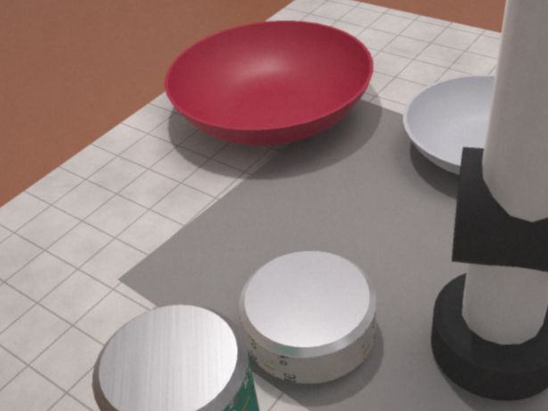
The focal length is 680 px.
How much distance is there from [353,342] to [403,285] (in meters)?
0.085

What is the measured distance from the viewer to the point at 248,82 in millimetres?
664

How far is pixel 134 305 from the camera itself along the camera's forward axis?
47.0cm

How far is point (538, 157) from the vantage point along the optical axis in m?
0.280

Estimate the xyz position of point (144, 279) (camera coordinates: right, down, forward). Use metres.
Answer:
(-0.093, 0.053, 0.488)

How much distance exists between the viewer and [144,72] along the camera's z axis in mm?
2209

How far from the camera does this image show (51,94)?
2159mm

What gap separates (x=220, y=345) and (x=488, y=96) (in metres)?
0.397

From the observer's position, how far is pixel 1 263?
515mm

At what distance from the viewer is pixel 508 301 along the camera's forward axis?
0.351 meters

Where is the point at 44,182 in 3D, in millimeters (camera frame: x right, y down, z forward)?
(-197, -20, 586)

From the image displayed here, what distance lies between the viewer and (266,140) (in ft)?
1.793

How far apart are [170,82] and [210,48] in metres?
0.074

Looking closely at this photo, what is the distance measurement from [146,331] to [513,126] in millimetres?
178

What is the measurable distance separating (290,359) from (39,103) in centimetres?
193.1

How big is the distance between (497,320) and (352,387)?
3.79 inches

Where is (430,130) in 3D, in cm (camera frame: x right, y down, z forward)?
(13.2, -6.4, 57.1)

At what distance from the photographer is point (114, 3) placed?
2.635 metres
